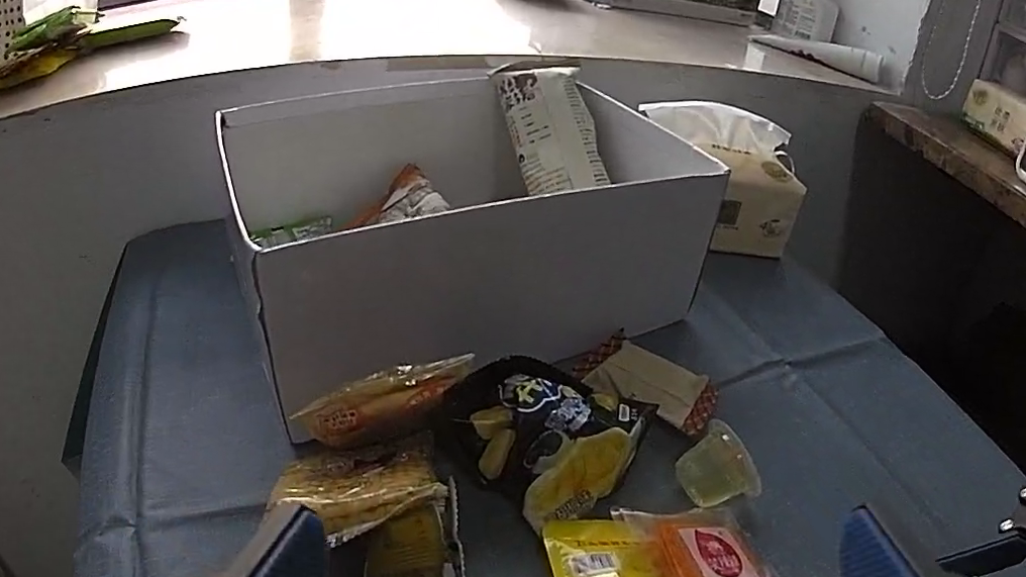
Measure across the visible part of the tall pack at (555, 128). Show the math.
Real size ≈ 6.3 cm
Edges: (511, 140), (592, 118)
Size in the image = √((592 - 511)² + (140 - 118)²) = 84 px
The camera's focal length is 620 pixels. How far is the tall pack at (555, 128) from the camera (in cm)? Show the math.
Depth = focal length × real size / size in the image = 620 × 6.3 / 84 = 46.5 cm
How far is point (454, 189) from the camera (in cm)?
49.9
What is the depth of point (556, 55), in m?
0.530
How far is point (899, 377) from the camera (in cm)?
44.2
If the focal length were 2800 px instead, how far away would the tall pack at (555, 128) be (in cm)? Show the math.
Depth = focal length × real size / size in the image = 2800 × 6.3 / 84 = 210.0 cm
